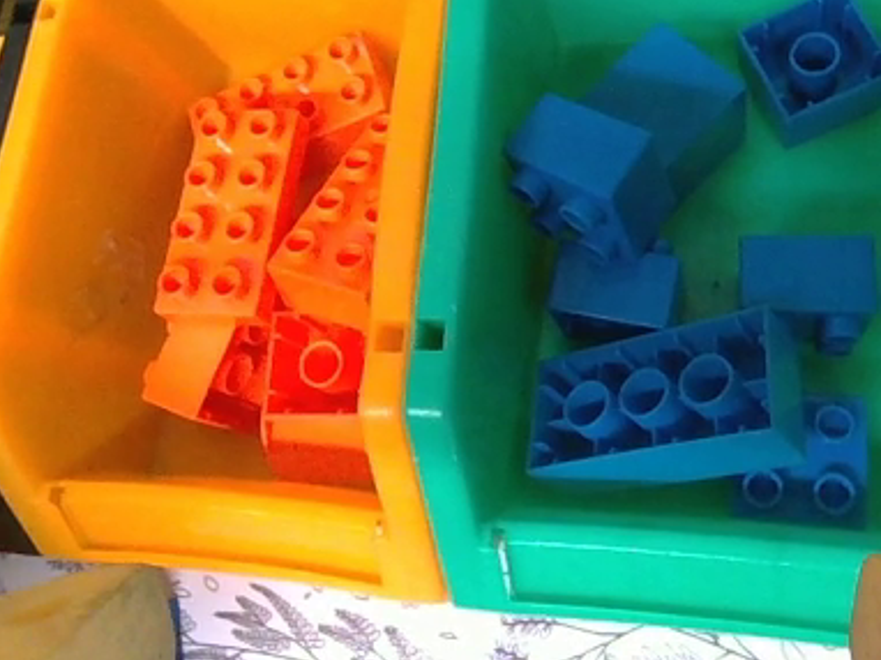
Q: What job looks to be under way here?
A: Toy building bricks seem to be getting sorted by colour into separate containers.
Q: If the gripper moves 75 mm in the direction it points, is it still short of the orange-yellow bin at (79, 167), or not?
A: yes
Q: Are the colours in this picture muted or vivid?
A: Vivid and strongly saturated
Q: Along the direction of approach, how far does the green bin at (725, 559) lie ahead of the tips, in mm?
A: 77 mm
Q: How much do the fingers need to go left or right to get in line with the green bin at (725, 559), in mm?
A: 48 mm to the right
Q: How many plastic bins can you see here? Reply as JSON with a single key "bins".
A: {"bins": 2}
